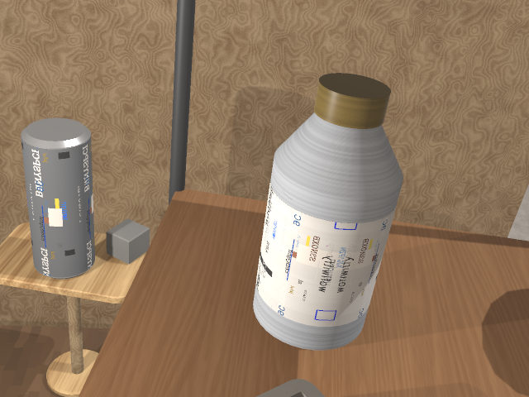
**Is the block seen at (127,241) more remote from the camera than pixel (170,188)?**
yes

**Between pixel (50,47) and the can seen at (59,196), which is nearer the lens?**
the can seen at (59,196)

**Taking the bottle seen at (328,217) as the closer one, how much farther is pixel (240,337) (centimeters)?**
3.9 cm

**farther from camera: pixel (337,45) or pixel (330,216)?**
pixel (337,45)

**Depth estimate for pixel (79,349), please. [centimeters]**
59.2 cm

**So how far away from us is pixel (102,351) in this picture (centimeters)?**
25.7 cm

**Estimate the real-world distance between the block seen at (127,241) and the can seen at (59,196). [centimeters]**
8.4 cm

